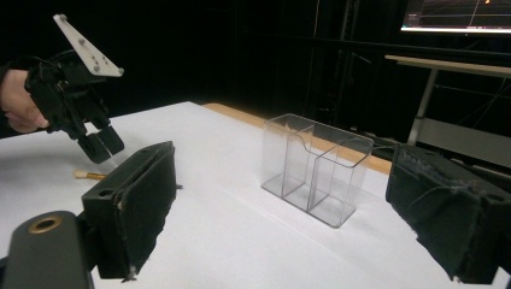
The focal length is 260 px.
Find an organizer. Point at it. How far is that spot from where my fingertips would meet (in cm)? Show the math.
Where the fingertips would meet: pixel (275, 159), depth ≈ 11.2 cm
Organizer: pixel (316, 155), depth ≈ 30.2 cm
Forward = object depth − fingertip depth = 30.2 − 11.2 = 19.0 cm
Right of the fingertips ≈ 6.2 cm
Down from the fingertips ≈ 0.7 cm
Total distance = √(forward² + right² + down²) = √(19.0² + 6.2² + 0.7²) = 20.0 cm
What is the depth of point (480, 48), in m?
1.268
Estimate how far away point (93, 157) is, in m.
0.347
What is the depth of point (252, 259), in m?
0.269
